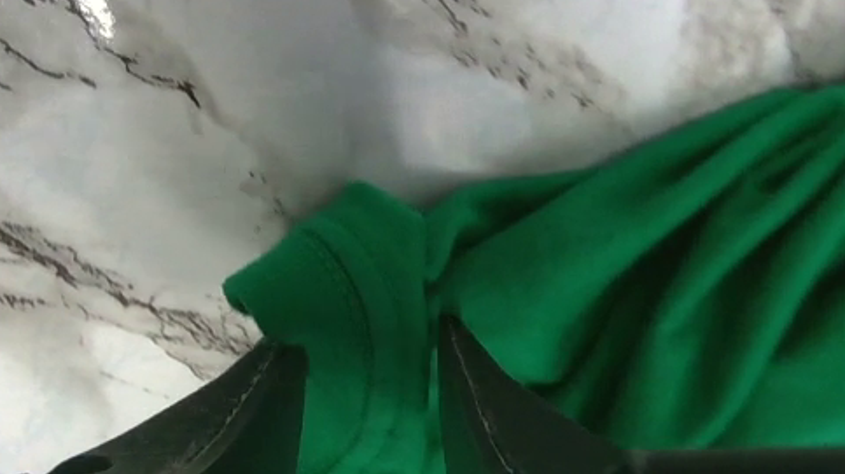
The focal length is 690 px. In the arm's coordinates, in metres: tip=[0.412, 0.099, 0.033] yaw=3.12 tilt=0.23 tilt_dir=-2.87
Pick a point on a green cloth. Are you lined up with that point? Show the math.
Green cloth: pixel (733, 284)
Where the gripper would land: (370, 334)
Error right in the picture ≈ 0.072 m
Error up in the picture ≈ 0.016 m
Picture right, in the arm's axes = (cos(yaw), sin(yaw)) = (cos(3.12), sin(3.12)) = (-1.000, 0.022)
Picture up, in the arm's axes = (-sin(yaw), cos(yaw)) = (-0.022, -1.000)
Move = error right × picture right + error up × picture up = 0.072 × (-1.000, 0.022) + 0.016 × (-0.022, -1.000) = (-0.072, -0.014) m
Goal = tip + move = (0.412, 0.099) + (-0.072, -0.014) = (0.340, 0.085) m
Distance to move = √((-0.072)² + (-0.014)²) = 0.073 m
Lined up (within 0.02 m)? 0.073 ≥ 0.02, so no
